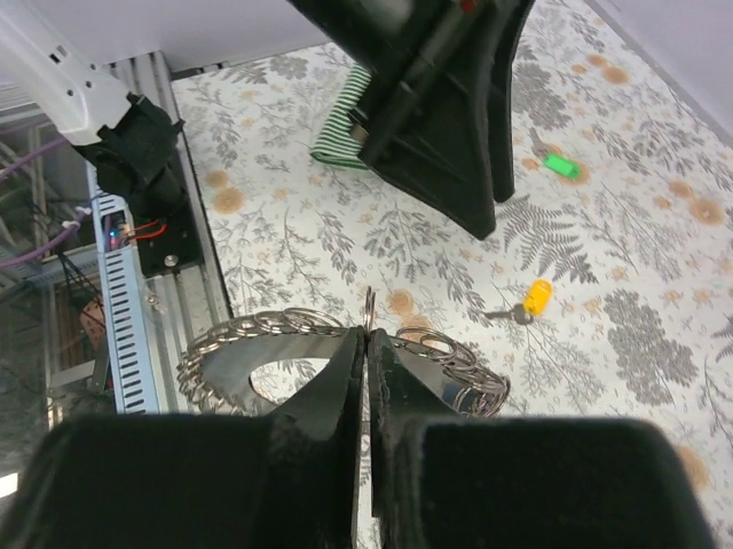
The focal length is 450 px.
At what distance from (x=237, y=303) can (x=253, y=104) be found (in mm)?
316

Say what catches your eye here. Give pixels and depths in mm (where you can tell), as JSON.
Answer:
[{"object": "green key", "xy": [559, 165], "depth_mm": 594}, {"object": "keyring", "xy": [266, 332]}]

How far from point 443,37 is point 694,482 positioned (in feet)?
1.532

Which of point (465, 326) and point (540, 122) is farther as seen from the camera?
point (540, 122)

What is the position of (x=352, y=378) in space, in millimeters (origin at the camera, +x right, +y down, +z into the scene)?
(-4, 22, 100)

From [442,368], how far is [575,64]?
70.7cm

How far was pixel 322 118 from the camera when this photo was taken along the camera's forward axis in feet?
2.078

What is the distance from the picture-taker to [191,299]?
0.505m

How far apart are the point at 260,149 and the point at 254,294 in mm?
219

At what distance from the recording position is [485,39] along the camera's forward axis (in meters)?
0.186

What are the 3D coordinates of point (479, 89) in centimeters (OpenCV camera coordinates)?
(4.9, -8.6, 20.2)

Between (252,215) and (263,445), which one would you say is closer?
(263,445)

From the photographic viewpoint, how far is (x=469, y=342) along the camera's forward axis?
48.3 cm

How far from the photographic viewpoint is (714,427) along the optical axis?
44.4cm

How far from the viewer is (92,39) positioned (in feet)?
2.124

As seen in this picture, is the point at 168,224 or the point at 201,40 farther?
the point at 201,40

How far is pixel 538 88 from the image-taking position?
0.666 metres

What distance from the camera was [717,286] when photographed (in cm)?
51.6
